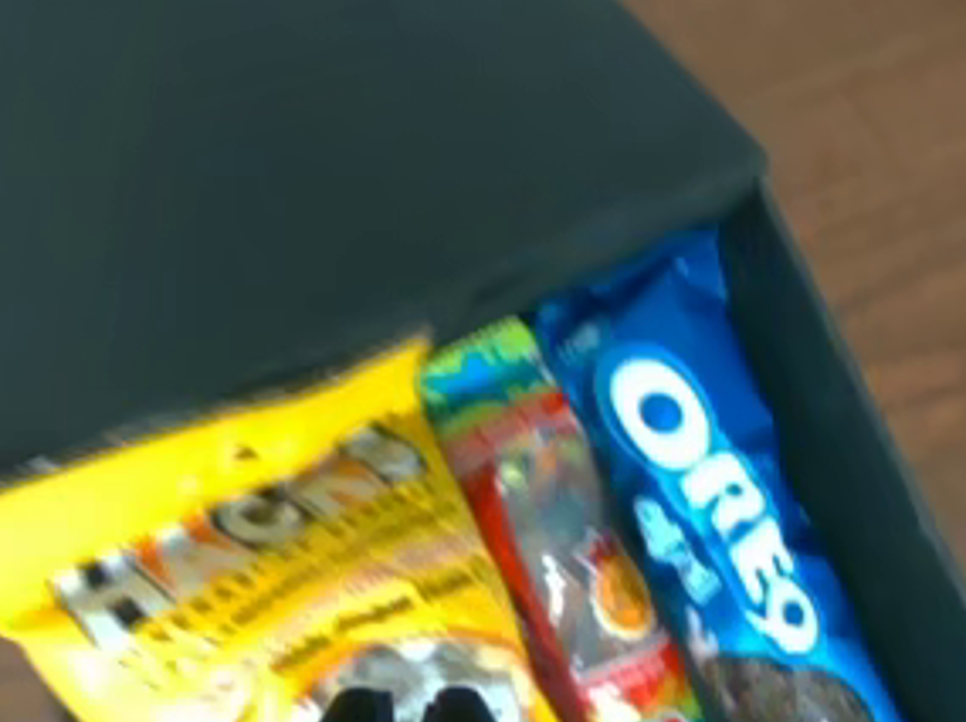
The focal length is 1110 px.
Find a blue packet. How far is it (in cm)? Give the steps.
Location: (638, 337)
Edges: (658, 600), (815, 538)
Apparent size = √((815 - 658)² + (600 - 538)²) = 169 px
True size ≈ 4.4 cm
Depth = focal length × true size / apparent size = 1110 × 4.4 / 169 = 28.9 cm
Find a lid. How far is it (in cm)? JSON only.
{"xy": [283, 113], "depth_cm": 28.8}
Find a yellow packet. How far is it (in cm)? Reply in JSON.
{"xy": [238, 571], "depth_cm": 23.2}
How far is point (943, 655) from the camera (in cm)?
26.2
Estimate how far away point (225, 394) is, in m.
0.241
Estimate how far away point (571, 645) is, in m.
0.288
